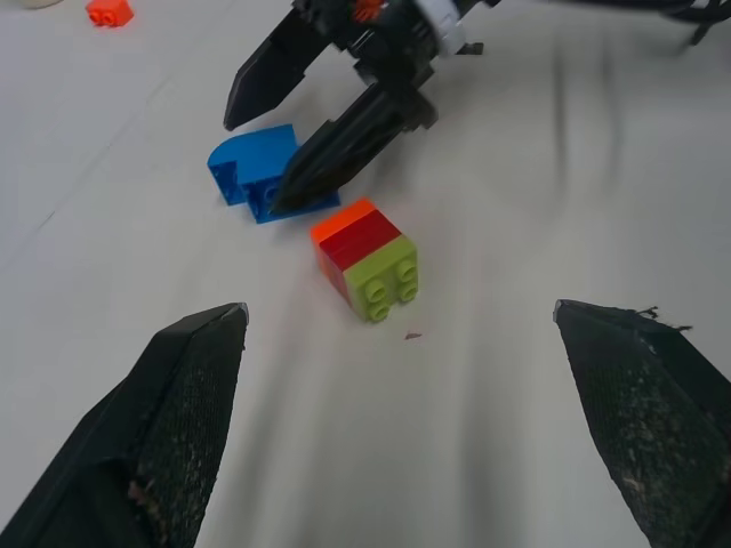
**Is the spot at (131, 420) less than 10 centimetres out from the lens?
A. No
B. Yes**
B.

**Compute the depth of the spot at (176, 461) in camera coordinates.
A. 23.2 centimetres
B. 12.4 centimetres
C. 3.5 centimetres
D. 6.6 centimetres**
D.

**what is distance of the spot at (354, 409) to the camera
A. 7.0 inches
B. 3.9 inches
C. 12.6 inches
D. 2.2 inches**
A.

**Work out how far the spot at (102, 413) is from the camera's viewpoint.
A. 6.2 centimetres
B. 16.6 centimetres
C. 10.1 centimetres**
A.

